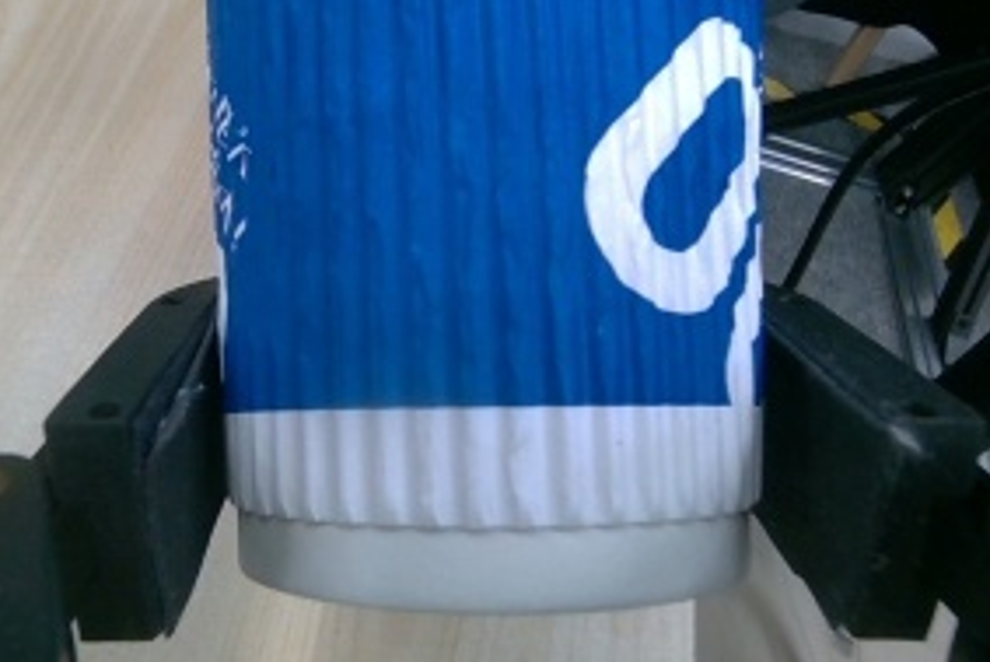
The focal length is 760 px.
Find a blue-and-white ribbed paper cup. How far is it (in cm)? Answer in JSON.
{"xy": [481, 15], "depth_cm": 6.2}
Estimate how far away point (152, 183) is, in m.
0.219
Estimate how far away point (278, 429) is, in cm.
7.0
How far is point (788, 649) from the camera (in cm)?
26.2
